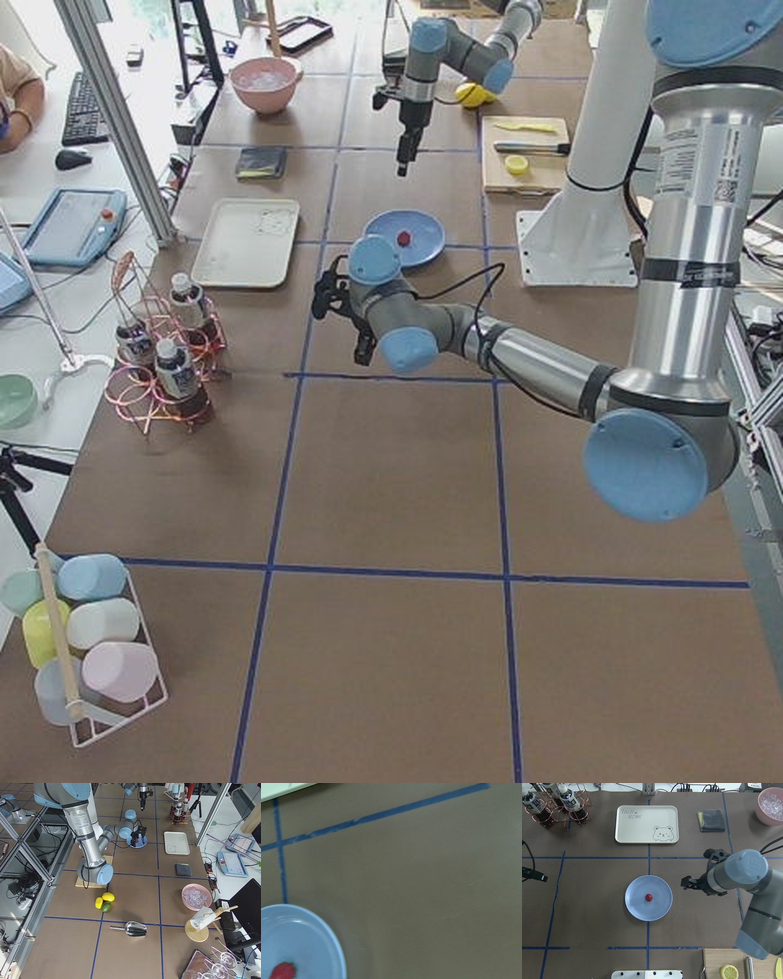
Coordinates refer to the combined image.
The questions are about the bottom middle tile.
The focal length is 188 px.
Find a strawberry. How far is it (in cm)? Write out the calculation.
Pixel: (283, 972)
Opposite edges: (273, 970), (295, 970)
Span in pixels = 295 - 273 = 22 px
Physical span ≈ 3.2 cm
Distance = focal length · physical span / span in pixels = 188 · 3.2 / 22 = 27.3 cm
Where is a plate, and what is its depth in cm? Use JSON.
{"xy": [306, 938], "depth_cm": 28.3}
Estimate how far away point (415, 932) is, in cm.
25.8
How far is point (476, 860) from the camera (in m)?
0.249
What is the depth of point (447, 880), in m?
0.254
